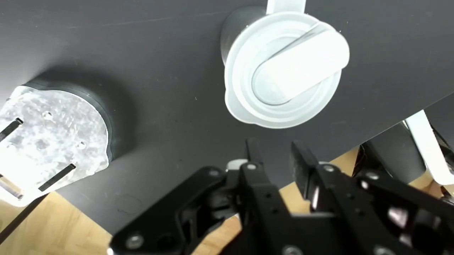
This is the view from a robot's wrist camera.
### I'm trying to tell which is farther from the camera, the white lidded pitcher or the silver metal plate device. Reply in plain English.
Comparing the white lidded pitcher with the silver metal plate device, the object at greater depth is the silver metal plate device.

